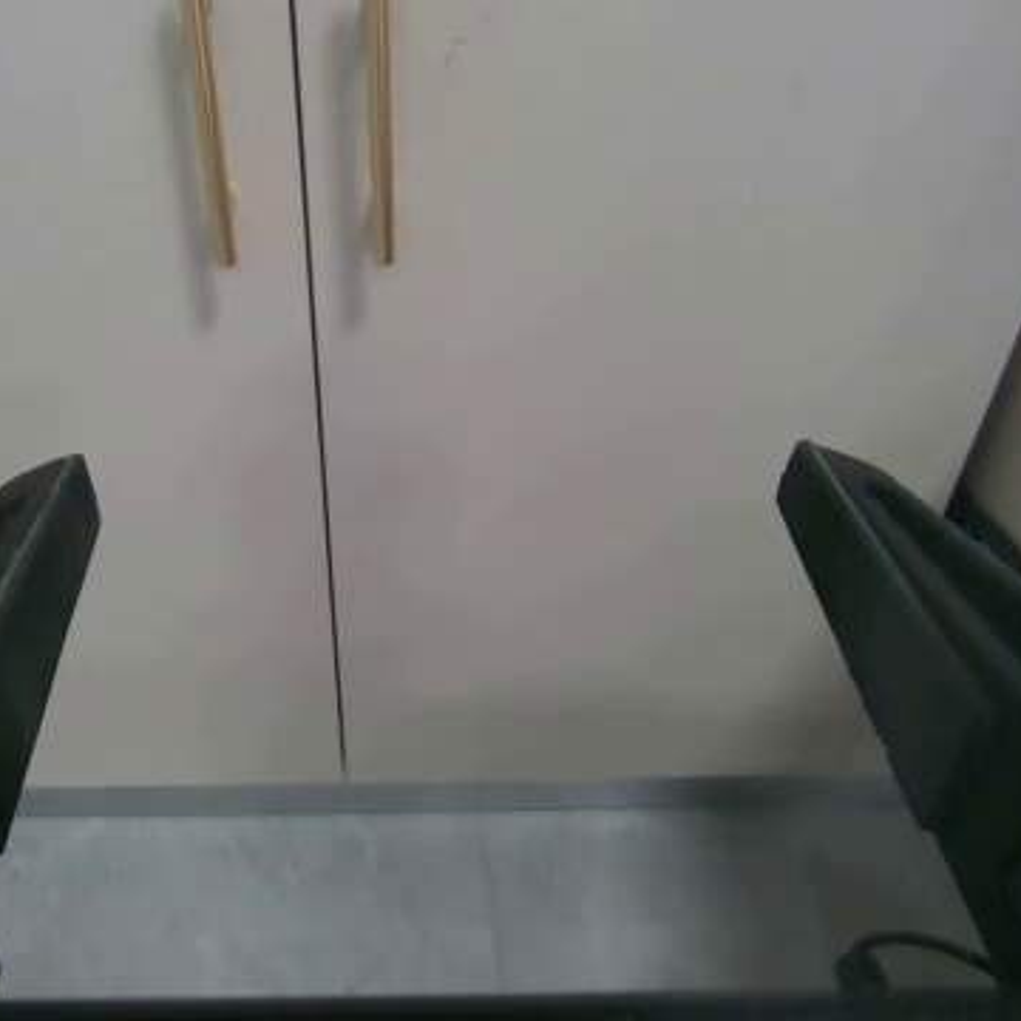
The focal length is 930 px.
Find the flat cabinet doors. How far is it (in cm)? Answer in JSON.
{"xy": [608, 338], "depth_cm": 51.6}
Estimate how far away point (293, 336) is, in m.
0.507
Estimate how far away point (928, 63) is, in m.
0.433
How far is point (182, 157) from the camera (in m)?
0.448
